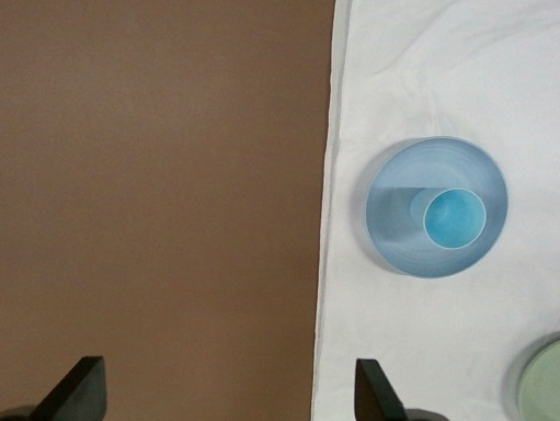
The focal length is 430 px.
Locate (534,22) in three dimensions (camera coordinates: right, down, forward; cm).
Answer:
(33.3, -24.7, 58.1)

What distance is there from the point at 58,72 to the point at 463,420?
0.789 meters

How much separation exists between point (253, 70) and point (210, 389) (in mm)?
475

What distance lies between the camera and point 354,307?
0.632m

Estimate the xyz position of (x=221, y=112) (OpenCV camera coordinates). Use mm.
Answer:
(-80, -134, 582)

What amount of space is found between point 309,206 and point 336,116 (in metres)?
0.129

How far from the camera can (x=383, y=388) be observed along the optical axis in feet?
0.419

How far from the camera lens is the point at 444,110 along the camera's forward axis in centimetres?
59.3

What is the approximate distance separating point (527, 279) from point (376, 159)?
290mm

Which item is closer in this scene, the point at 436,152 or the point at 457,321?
the point at 436,152

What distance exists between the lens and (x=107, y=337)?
2.040 ft

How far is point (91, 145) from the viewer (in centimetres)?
57.9

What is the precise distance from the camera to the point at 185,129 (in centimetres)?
58.3

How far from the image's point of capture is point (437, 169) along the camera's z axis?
0.602 metres

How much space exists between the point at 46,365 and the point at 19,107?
0.384 metres

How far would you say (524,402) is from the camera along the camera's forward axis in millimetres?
657

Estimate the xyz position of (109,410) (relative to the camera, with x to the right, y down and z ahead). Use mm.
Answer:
(-268, 314, 640)

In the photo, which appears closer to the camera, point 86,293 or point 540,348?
point 86,293

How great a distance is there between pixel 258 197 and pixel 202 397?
1.061 feet

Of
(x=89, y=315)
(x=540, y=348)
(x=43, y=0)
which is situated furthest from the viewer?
(x=540, y=348)

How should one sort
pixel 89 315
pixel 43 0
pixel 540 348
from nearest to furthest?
pixel 43 0
pixel 89 315
pixel 540 348

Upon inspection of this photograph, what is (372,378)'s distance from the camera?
133 mm

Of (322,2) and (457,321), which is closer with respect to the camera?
(322,2)
